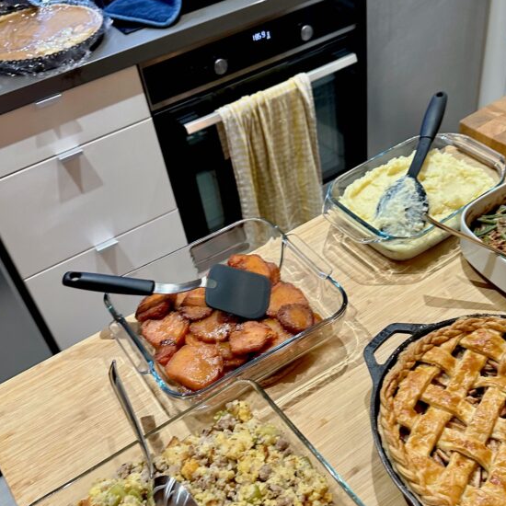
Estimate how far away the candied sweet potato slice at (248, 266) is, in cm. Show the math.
Endpoints: (227, 259), (270, 272)
Actual size ≈ 7.1 cm
Size in the image = √((270 - 227)² + (272 - 259)²) = 45 px
Focal length ≈ 670 px
Distance from the camera = focal length · actual size / size in the image = 670 · 7.1 / 45 = 105.7 cm
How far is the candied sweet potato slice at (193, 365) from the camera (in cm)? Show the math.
Endpoints: (163, 369), (223, 369)
Actual size ≈ 8.2 cm
Size in the image = 223 - 163 = 60 px
Distance from the camera = focal length · actual size / size in the image = 670 · 8.2 / 60 = 91.6 cm
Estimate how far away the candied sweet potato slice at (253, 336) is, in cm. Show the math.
Endpoints: (228, 338), (273, 338)
Actual size ≈ 6.4 cm
Size in the image = 273 - 228 = 45 px
Distance from the camera = focal length · actual size / size in the image = 670 · 6.4 / 45 = 95.3 cm
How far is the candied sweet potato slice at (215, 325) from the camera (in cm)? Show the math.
Endpoints: (189, 327), (234, 327)
Actual size ≈ 6.5 cm
Size in the image = 234 - 189 = 45 px
Distance from the camera = focal length · actual size / size in the image = 670 · 6.5 / 45 = 96.8 cm
